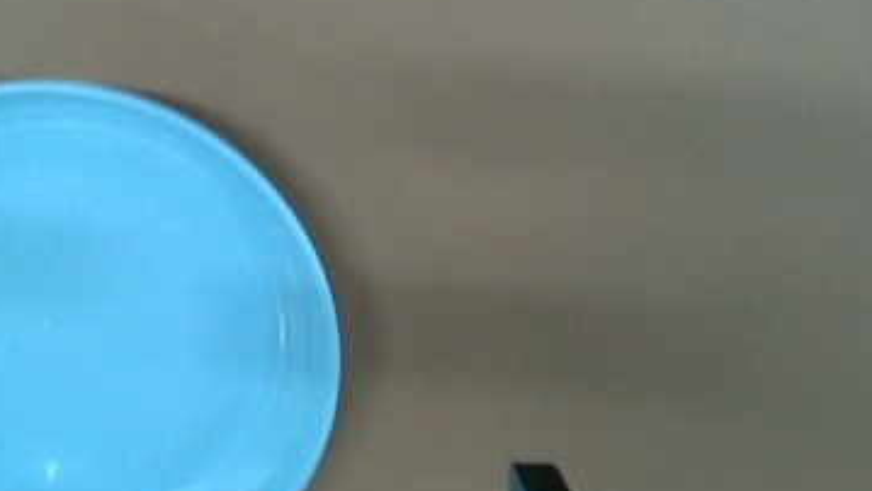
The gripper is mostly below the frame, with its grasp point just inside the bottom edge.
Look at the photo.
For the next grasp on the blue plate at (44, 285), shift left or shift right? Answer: left
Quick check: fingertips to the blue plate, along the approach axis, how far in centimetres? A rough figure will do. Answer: 18 centimeters
